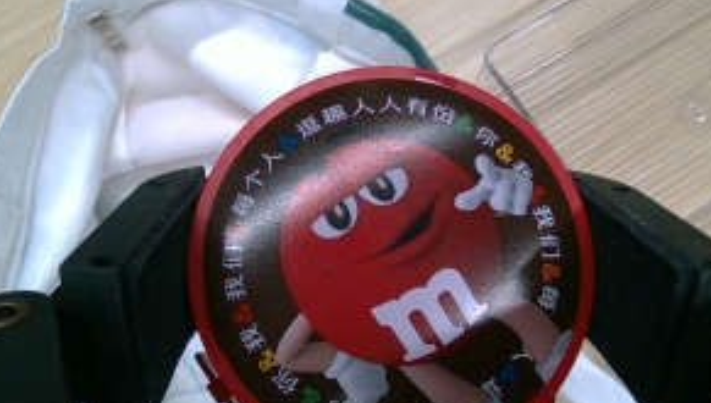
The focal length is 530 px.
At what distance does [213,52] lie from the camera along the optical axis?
0.950 feet

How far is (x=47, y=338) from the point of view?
0.062 meters

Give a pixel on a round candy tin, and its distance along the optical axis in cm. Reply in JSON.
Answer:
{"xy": [392, 284], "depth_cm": 8.2}

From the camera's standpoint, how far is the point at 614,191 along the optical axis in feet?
0.306

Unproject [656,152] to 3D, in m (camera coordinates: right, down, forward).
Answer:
(0.181, -0.030, 0.321)

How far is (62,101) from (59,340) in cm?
24.0

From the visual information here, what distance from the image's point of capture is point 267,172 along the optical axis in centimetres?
8.4

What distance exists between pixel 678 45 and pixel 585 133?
0.284 feet

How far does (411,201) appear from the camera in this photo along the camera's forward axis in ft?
0.274

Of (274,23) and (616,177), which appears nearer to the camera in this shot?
(274,23)

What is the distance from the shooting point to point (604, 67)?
33.3cm

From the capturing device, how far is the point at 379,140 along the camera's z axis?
0.084 metres

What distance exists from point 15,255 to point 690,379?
10.59 inches

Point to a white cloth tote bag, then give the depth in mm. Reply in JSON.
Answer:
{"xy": [133, 96], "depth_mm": 304}

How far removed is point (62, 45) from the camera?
248 mm

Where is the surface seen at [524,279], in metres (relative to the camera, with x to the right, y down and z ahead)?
(0.026, 0.012, 0.083)

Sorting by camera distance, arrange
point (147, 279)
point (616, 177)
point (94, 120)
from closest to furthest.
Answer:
point (147, 279), point (94, 120), point (616, 177)

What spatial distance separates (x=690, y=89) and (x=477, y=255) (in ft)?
1.051
